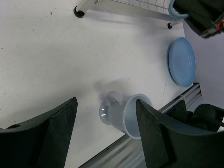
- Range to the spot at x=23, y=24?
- That's 23.3cm.
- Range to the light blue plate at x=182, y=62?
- That's 56.0cm.
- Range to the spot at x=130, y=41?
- That's 39.1cm.
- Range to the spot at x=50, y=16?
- That's 26.1cm.
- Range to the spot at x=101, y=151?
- That's 31.7cm.
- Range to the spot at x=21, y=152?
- That's 6.1cm.
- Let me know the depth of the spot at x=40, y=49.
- Roughly 24.8cm.
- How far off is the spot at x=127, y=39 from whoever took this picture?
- Around 38.3cm.
